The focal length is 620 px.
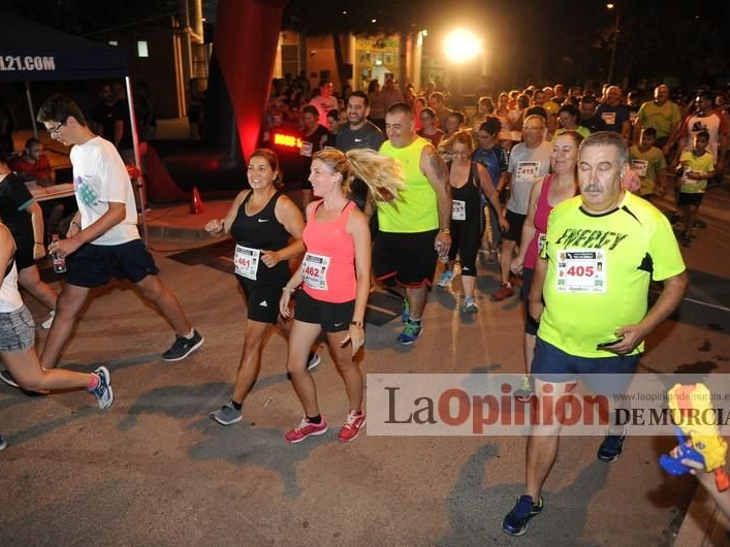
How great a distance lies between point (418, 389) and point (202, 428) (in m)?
1.68

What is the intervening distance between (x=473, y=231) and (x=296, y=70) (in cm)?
3397

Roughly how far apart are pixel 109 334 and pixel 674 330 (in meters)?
5.46

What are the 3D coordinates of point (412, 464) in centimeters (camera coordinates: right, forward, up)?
(30, 400, -123)

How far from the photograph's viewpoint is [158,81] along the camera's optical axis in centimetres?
2870

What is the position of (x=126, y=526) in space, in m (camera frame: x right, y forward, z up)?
(-1.32, 3.41, -1.40)

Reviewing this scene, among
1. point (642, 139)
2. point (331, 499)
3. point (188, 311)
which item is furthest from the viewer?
point (642, 139)

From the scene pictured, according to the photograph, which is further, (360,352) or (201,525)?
(360,352)

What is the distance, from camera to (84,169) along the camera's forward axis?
4.63 m

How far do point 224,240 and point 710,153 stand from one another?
23.4ft

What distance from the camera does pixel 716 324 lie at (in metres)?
6.34

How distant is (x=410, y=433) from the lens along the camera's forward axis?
14.2 ft

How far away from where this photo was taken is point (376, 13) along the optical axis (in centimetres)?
3187

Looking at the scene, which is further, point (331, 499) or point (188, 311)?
point (188, 311)

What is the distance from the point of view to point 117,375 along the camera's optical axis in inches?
202

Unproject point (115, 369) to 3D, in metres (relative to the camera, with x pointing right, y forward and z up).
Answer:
(-2.12, 5.22, -0.82)

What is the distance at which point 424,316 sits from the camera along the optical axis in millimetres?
6444

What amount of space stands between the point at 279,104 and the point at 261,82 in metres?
3.00

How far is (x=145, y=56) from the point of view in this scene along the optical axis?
28.3 metres

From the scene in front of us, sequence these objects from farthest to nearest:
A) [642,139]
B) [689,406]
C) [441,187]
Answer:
[642,139] > [441,187] > [689,406]

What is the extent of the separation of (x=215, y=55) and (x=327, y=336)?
8507mm

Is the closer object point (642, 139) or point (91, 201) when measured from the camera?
point (91, 201)

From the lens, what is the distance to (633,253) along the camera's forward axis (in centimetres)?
299
